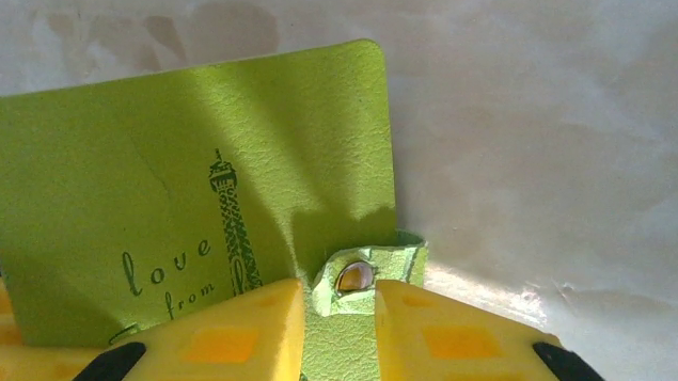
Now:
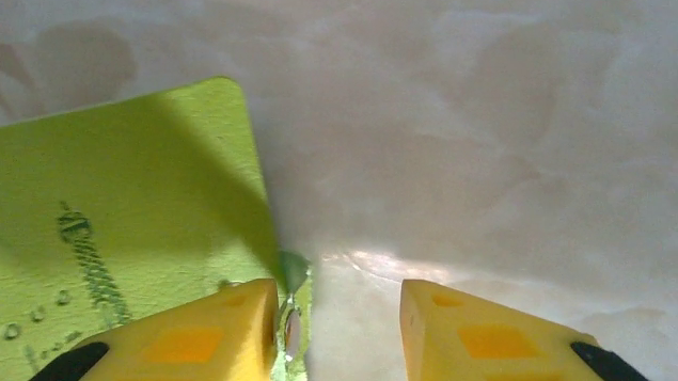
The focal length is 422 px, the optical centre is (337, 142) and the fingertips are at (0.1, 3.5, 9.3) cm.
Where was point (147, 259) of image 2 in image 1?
[280, 219]
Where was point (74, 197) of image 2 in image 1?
[224, 148]
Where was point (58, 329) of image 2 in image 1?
[195, 280]
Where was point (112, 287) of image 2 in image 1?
[246, 243]
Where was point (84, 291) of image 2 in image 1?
[223, 244]
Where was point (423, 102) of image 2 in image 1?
[575, 89]
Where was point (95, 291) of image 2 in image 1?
[231, 245]
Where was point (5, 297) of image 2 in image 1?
[156, 240]
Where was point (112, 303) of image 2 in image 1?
[244, 260]
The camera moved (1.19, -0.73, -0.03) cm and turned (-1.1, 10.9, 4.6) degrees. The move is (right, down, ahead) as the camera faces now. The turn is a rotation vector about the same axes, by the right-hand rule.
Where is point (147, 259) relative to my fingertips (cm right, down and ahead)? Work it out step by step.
Same point in image 1: (280, 219)
Lens distortion: small
Corrected for the turn = (280, 219) rotated by (1.1, -10.9, -4.6) degrees = (202, 222)
Shift in x = 202 - 147 = 55 px
Pixels from centre = 202 - 337 = -135 px
Depth = (focal length × move right - pixels from centre × move ahead) / shift = (422 × 1.19 - (-135) × (-0.03)) / 55 = (502.18 - 4.05) / 55 = 498.13 / 55 = 9.1 cm
Right of the camera = (x - centre x) × depth / focal length = (147 - 337) × 9.1 / 422 = -4.1 cm
Down from the camera = (y - centre y) × depth / focal length = (259 - 142) × 9.1 / 422 = 2.5 cm
From the fingertips = (right, down, depth) - fingertips = (-4.1, 2.5, 9.1) - (0.1, 3.5, 9.3) = (-4.2, -1.0, -0.2) cm
Is that point where the fingertips would close? maybe
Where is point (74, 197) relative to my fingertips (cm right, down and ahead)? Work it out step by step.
Same point in image 1: (224, 148)
Lens distortion: small
Corrected for the turn = (224, 148) rotated by (1.1, -10.9, -4.6) degrees = (133, 153)
Shift in x = 133 - 74 = 59 px
Pixels from centre = 133 - 337 = -204 px
Depth = (focal length × move right - pixels from centre × move ahead) / shift = (422 × 1.19 - (-204) × (-0.03)) / 59 = (502.18 - 6.12) / 59 = 496.06 / 59 = 8.4 cm
Right of the camera = (x - centre x) × depth / focal length = (74 - 337) × 8.4 / 422 = -5.2 cm
Down from the camera = (y - centre y) × depth / focal length = (197 - 142) × 8.4 / 422 = 1.1 cm
From the fingertips = (right, down, depth) - fingertips = (-5.2, 1.1, 8.4) - (0.1, 3.5, 9.3) = (-5.3, -2.4, -0.9) cm
Is that point where the fingertips would close? no
